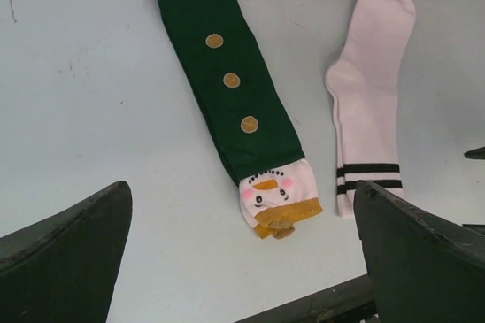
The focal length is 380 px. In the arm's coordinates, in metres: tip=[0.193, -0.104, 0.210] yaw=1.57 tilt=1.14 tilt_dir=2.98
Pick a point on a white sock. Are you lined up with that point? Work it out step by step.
White sock: at (362, 75)
Going straight down, the gripper lands at: (173, 214)
Error right in the image ~ 0.204 m
Error up in the image ~ 0.154 m
Image right, in the arm's axes = (cos(yaw), sin(yaw)) = (cos(1.57), sin(1.57)) = (0.001, 1.000)
Image up, in the arm's axes = (-sin(yaw), cos(yaw)) = (-1.000, 0.001)
Move = error right * image right + error up * image up = 0.204 * (0.001, 1.000) + 0.154 * (-1.000, 0.001) = (-0.154, 0.204) m
Target = tip + move = (0.193, -0.104) + (-0.154, 0.204) = (0.039, 0.100) m
Distance to move = sqrt((-0.154)**2 + 0.204**2) = 0.256 m
Lined up (within 0.02 m)? 0.256 >= 0.02, so no
